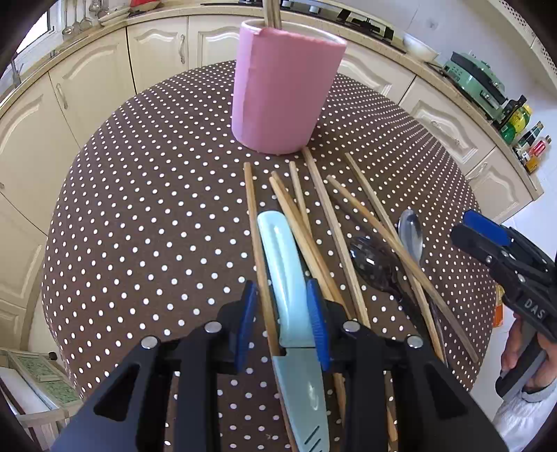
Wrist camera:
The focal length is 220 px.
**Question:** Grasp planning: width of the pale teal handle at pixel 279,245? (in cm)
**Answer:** It measures about 2cm.

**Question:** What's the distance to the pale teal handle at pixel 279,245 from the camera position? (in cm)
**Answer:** Close to 13cm.

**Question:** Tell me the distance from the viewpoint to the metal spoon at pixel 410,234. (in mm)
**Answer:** It's about 165mm away.

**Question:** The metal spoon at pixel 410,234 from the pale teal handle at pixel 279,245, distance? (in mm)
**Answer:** About 120mm, straight-line.

